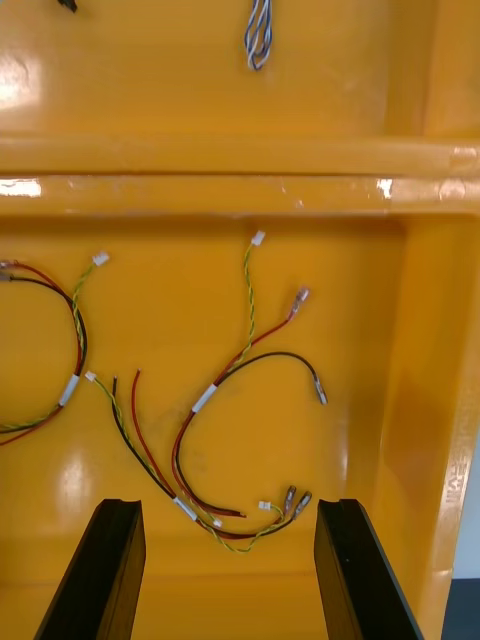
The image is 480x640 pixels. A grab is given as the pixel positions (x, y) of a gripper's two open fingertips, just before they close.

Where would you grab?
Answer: [[278, 291], [319, 305]]

